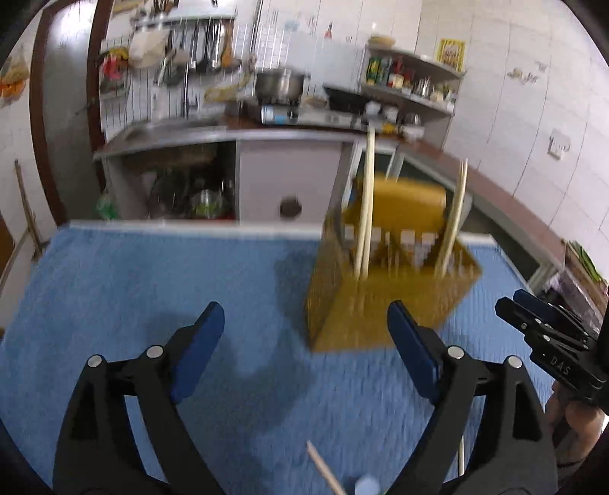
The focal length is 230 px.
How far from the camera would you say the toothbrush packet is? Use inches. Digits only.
toothbrush packet not visible

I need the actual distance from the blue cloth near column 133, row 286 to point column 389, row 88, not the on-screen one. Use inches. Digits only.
69.5

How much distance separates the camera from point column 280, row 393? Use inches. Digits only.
7.6

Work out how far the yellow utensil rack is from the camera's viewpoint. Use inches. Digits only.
7.2

